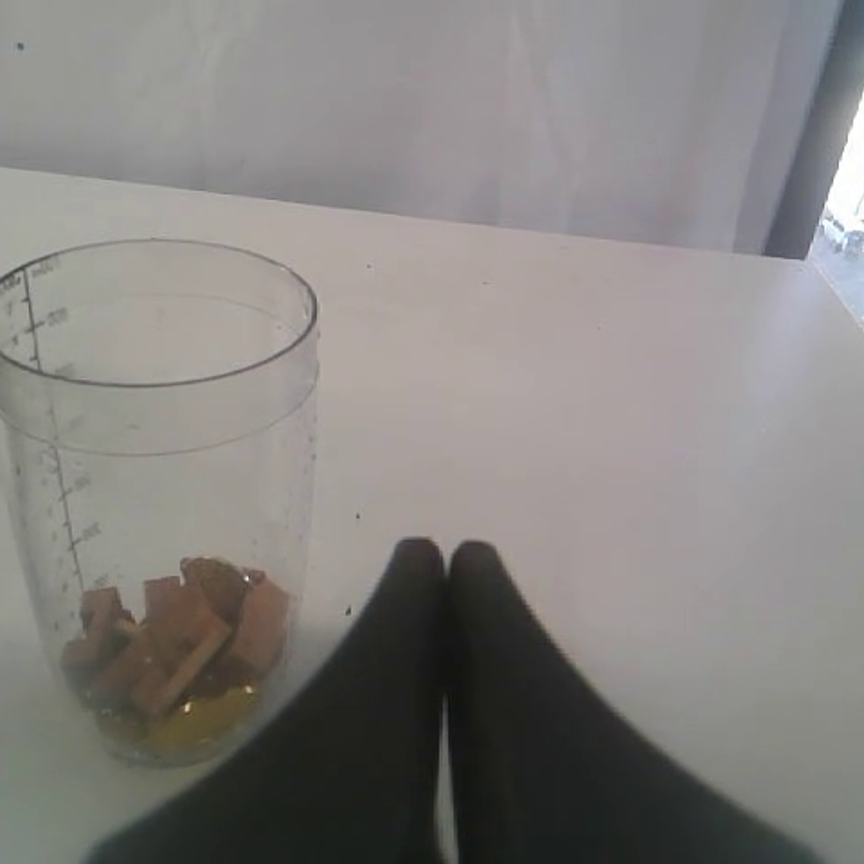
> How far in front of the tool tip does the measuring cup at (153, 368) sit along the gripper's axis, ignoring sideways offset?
0.151 metres.
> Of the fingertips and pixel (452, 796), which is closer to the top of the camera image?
The fingertips.
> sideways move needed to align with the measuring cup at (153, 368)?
Left 0.084 metres.
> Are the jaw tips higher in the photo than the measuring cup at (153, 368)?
No.
